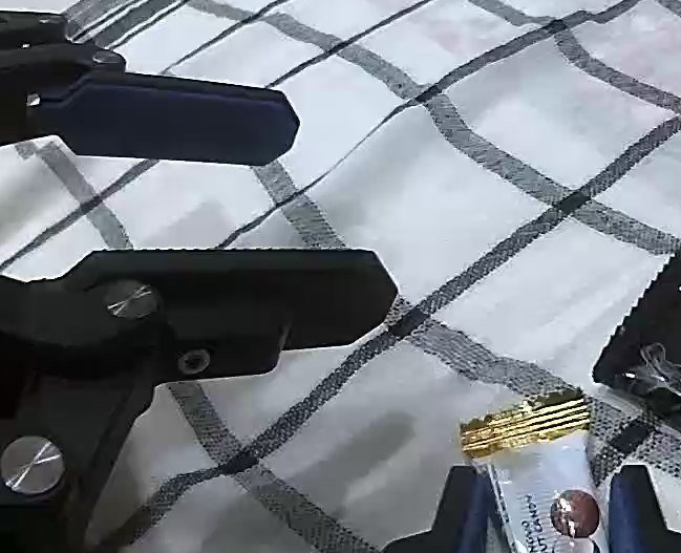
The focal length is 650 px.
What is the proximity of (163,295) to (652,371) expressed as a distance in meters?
0.093

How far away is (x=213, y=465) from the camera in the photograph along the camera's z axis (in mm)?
147

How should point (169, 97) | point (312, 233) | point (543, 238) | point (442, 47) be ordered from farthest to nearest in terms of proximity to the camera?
point (442, 47) → point (312, 233) → point (543, 238) → point (169, 97)

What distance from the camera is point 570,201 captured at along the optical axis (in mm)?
160

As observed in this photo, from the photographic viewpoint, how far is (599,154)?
0.167 metres

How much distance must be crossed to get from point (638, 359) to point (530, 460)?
0.101 feet

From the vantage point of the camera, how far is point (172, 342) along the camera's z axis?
87mm

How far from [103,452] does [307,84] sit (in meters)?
0.175

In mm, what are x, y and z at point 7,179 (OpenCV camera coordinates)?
(-147, -41, 252)

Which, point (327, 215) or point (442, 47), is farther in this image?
point (442, 47)

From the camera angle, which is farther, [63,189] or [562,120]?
[63,189]

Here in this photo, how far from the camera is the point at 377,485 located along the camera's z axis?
13.2 centimetres

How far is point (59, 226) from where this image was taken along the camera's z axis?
0.220 m

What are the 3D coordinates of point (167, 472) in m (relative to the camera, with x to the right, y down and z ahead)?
(-0.044, 0.046, 0.150)

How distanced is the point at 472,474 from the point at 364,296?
3.7cm

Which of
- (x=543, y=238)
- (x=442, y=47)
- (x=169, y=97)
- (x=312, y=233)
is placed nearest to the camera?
(x=169, y=97)

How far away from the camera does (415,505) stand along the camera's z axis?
127 mm

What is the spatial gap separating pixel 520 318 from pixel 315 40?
0.489 feet

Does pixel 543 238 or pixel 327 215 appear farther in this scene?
pixel 327 215

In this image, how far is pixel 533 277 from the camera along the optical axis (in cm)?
15.0

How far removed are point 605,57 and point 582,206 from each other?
68 millimetres

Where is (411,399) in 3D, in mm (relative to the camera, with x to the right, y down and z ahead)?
(15, 27, 141)

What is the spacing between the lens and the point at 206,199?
0.201 meters
